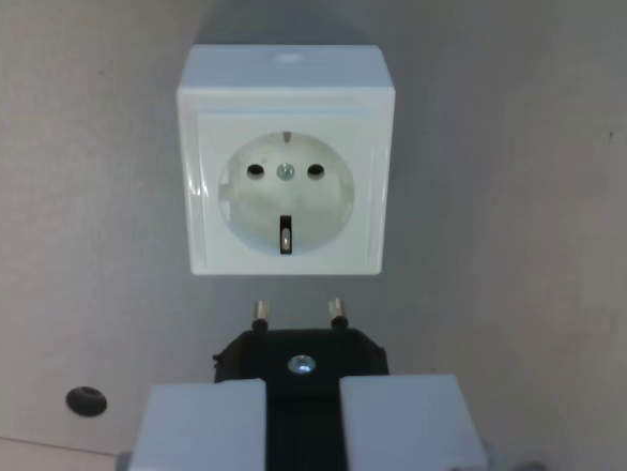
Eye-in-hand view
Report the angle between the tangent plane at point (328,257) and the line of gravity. approx. 83°
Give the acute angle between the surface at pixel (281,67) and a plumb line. approx. 2°
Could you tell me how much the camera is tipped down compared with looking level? approx. 61°
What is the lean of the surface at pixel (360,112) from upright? approx. 74°
